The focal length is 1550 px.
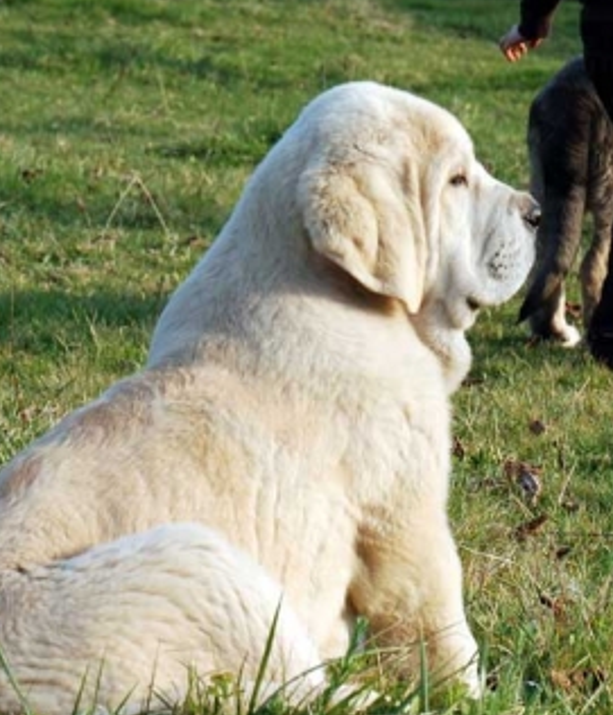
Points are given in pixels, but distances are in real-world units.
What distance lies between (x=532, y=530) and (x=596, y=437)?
3.48ft

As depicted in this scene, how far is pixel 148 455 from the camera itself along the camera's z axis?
2.98 m

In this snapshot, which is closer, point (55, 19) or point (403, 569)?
point (403, 569)

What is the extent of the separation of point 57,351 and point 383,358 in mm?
3289

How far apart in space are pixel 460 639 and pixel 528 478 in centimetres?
195

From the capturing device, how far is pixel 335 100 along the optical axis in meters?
3.50

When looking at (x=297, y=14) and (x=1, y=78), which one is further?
(x=297, y=14)

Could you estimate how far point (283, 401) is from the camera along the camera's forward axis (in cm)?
313

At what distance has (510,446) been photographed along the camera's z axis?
5.55m

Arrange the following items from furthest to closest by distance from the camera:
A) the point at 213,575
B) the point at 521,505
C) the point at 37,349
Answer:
the point at 37,349
the point at 521,505
the point at 213,575

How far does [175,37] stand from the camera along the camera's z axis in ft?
58.9

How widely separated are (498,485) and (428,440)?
1918mm

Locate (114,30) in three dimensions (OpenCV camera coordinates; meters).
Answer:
(-2.28, -3.86, 18.26)

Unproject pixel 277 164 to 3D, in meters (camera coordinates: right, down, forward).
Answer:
(-0.07, -0.42, 3.40)

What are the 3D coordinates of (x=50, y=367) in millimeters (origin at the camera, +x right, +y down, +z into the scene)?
(-982, 36, 6066)

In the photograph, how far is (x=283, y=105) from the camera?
14.6 meters

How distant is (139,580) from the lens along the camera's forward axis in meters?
2.72

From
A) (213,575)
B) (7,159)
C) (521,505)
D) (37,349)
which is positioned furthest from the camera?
(7,159)

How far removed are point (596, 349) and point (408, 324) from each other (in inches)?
135

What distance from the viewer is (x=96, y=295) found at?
737 centimetres

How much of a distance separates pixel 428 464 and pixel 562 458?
231cm

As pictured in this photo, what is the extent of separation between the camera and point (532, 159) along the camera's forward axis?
23.0 ft
